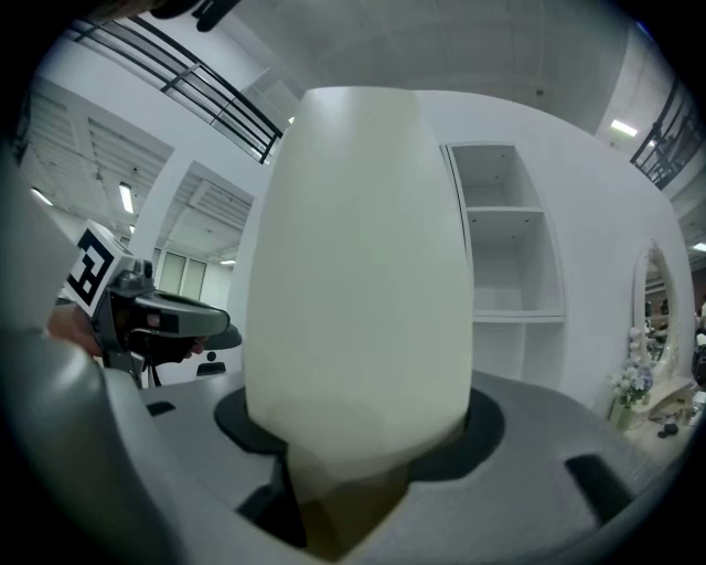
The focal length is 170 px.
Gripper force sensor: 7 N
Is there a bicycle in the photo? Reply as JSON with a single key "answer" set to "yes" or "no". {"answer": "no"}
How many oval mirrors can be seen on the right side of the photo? There is one oval mirror.
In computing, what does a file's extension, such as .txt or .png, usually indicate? It usually indicates the type or format of the file.
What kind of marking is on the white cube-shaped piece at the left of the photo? A black-and-white square marker pattern
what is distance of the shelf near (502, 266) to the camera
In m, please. 0.53 m
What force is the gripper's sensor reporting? The gripper's force sensor is reporting 7 N.
